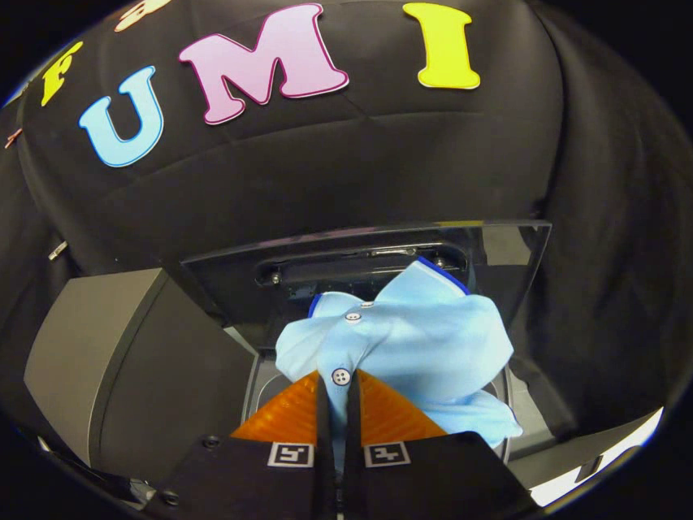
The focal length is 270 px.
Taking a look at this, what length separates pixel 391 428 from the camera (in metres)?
0.081

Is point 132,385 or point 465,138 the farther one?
point 465,138

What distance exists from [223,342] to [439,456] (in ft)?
1.625

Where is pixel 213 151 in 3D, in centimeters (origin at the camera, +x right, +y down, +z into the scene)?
(-35.2, -33.6, 59.3)

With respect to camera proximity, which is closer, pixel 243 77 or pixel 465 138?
pixel 243 77

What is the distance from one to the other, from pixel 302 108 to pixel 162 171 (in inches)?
18.03

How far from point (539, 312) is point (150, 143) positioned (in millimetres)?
1274

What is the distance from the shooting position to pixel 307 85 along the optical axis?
48.5 cm

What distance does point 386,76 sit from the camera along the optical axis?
18.57 inches

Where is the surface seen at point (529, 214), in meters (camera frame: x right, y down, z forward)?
(0.638, -0.190, 0.761)

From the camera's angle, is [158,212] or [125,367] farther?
[158,212]

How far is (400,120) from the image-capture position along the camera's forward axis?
1.845 feet

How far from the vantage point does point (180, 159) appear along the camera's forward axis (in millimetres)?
593

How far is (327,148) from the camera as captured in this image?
61.7 cm

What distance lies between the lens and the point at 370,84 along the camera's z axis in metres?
0.491

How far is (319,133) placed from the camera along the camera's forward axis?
0.585m

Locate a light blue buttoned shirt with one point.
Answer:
(416,331)

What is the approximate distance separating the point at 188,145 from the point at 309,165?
350 mm
